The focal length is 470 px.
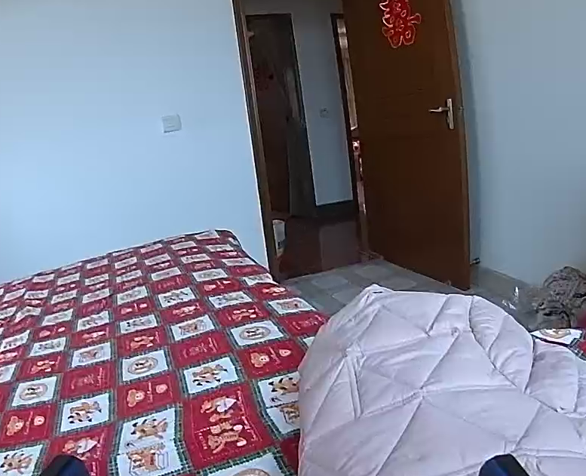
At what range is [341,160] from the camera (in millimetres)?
4003

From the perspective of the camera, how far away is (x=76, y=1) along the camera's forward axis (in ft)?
6.410

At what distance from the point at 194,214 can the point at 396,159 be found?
115.2cm

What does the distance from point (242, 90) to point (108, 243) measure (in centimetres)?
104.7

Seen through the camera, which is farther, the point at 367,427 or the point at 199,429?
the point at 199,429

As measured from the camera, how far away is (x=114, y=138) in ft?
7.092

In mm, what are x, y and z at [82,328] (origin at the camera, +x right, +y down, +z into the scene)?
(-397, 159, 803)

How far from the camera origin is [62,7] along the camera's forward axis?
193.1cm

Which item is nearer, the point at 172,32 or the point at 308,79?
the point at 172,32

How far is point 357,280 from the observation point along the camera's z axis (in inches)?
102.70

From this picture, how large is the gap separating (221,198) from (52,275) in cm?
126.5

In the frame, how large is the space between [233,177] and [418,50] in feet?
3.838

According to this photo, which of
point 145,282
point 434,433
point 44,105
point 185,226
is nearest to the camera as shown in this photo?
point 434,433

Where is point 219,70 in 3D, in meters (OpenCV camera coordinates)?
(-0.376, -0.889, 2.319)

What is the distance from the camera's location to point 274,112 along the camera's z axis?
3.703m

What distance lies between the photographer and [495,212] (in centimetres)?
209.6

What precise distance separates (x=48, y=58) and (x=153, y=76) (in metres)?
0.548

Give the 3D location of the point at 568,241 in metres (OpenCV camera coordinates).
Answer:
(1.148, -0.031, 1.715)

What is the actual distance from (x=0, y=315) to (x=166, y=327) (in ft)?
1.782

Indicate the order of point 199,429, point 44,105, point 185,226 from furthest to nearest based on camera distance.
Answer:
1. point 185,226
2. point 44,105
3. point 199,429

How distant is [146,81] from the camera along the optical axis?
2180 mm

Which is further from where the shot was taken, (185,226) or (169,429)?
(185,226)

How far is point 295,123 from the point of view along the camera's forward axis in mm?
3764
